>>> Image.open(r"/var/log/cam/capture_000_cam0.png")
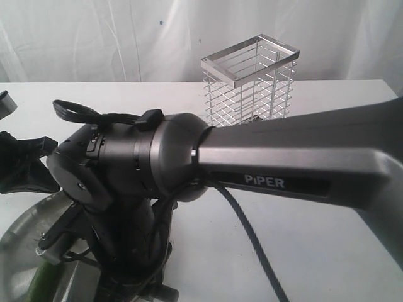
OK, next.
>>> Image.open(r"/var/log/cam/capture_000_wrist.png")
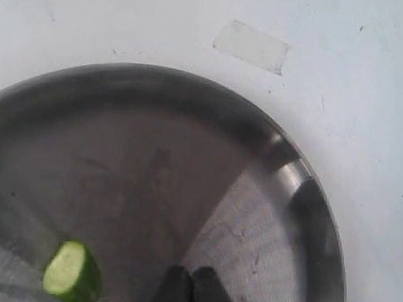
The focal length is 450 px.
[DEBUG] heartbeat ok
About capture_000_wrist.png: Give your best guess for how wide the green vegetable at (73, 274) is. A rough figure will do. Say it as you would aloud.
Twenty-seven millimetres
